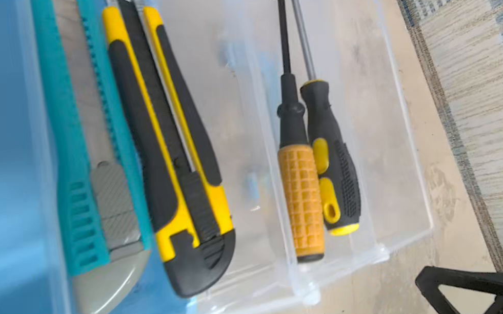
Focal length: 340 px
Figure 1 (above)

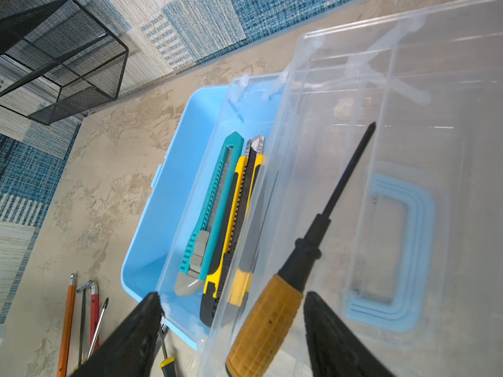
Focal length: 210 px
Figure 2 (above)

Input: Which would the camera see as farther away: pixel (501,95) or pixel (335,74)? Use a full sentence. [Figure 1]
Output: Ranking pixel (501,95) and pixel (335,74) by depth, the farther comes out as pixel (501,95).
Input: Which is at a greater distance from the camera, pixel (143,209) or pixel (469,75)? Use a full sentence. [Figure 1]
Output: Of pixel (143,209) and pixel (469,75), the one sitting further away is pixel (469,75).
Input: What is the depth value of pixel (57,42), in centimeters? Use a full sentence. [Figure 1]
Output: Seen from the camera, pixel (57,42) lies at a depth of 17.5 centimetres.
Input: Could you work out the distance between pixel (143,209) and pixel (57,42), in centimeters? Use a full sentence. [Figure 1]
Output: A straight line from pixel (143,209) to pixel (57,42) would be 8.1 centimetres long.
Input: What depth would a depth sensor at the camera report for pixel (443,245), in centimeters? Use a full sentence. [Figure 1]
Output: The range from the camera to pixel (443,245) is 42.6 centimetres.
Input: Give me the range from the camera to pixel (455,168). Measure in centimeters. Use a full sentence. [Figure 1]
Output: The picture puts pixel (455,168) at a depth of 48.1 centimetres.
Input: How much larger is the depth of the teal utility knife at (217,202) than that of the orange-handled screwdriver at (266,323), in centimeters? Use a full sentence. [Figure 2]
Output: Depth-wise, the teal utility knife at (217,202) exceeds the orange-handled screwdriver at (266,323) by 9.6 centimetres.
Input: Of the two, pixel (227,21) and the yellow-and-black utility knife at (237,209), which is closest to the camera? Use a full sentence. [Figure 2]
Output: Measured from the camera, the closer of pixel (227,21) and the yellow-and-black utility knife at (237,209) is the yellow-and-black utility knife at (237,209).
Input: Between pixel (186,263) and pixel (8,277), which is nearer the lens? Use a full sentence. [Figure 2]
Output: Between pixel (186,263) and pixel (8,277), the nearer to the camera turns out to be pixel (186,263).
